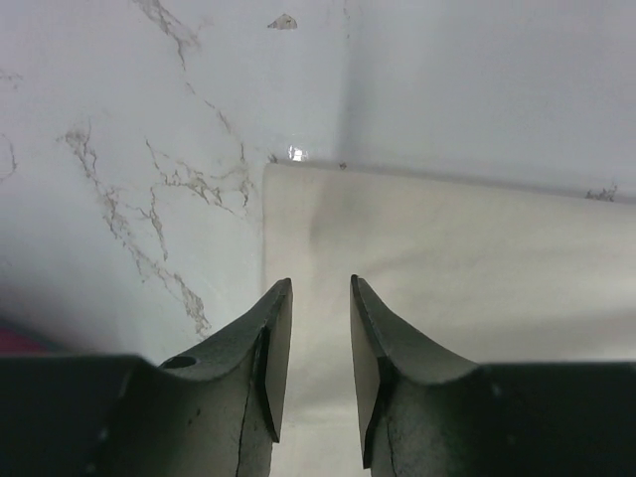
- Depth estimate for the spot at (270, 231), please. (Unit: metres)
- 0.188 metres
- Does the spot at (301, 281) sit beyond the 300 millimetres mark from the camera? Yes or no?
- no
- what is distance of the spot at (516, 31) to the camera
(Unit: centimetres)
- 14.7 centimetres
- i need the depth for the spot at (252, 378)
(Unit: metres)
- 0.075 metres
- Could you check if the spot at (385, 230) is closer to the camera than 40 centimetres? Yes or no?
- yes
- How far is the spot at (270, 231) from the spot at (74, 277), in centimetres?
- 11.7 centimetres
